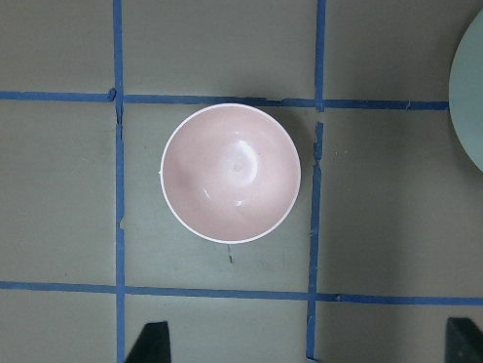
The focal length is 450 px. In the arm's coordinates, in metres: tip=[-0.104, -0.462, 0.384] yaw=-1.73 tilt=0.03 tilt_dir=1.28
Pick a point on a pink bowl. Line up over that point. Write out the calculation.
Pink bowl: pixel (231, 171)
Where the gripper would land: (290, 193)
Offset right in the image ≈ -0.070 m
Offset up in the image ≈ 0.018 m
Image right, in the arm's axes = (cos(yaw), sin(yaw)) = (cos(-1.73), sin(-1.73)) = (-0.159, -0.987)
Image up, in the arm's axes = (-sin(yaw), cos(yaw)) = (0.987, -0.159)
Move = offset right × image right + offset up × image up = -0.070 × (-0.159, -0.987) + 0.018 × (0.987, -0.159) = (0.029, 0.066) m
New position = tip + move = (-0.104, -0.462) + (0.029, 0.066) = (-0.075, -0.396) m
Length of the move = √(0.029² + 0.066²) = 0.072 m
Lined up before moving (within 0.02 m)? 0.072 ≥ 0.02, so no
